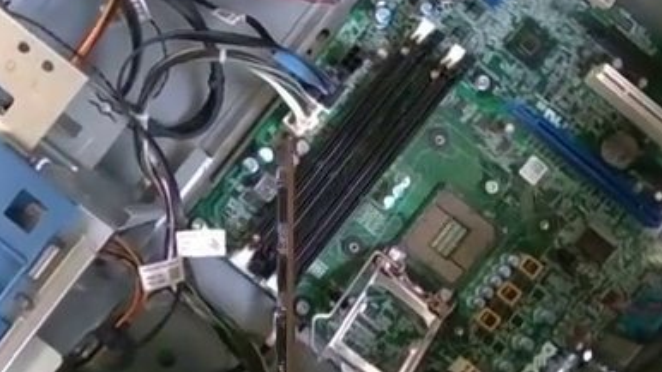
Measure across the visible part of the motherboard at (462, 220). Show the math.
True size ≈ 24.7 cm
Edge pixels: (344, 365), (630, 14)
Size in the image = √((630 − 344)² + (365 − 14)²) = 453 px
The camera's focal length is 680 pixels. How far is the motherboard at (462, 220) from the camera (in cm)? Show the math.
Distance from the camera = focal length × true size ÷ size in the image = 680 × 24.7 ÷ 453 = 37.1 cm
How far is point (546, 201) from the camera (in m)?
0.370
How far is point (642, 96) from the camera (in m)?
0.353
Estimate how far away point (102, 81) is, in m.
0.321
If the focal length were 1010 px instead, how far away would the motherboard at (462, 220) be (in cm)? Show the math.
Distance from the camera = focal length × true size ÷ size in the image = 1010 × 24.7 ÷ 453 = 55.1 cm
